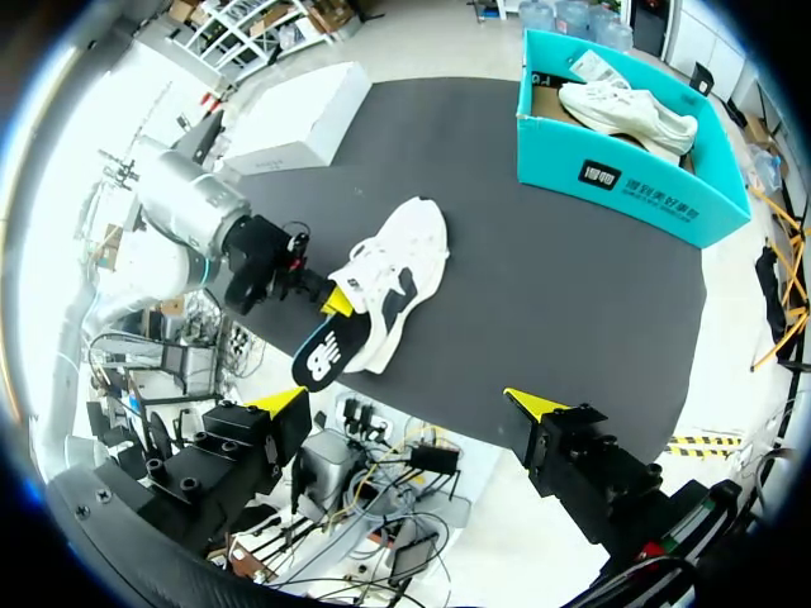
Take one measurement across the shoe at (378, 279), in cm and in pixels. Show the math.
Real size ≈ 11.4 cm
Opposite edges: (349, 260), (416, 305)
Size in the image = √((416 − 349)² + (305 − 260)²) = 81 px
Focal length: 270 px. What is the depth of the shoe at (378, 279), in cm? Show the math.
Depth = focal length × real size / size in the image = 270 × 11.4 / 81 = 38.0 cm
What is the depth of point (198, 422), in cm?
177.9
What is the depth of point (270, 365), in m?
1.49
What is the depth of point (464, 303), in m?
0.40
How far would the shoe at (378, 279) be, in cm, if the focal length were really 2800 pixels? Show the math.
Depth = focal length × real size / size in the image = 2800 × 11.4 / 81 = 394.1 cm
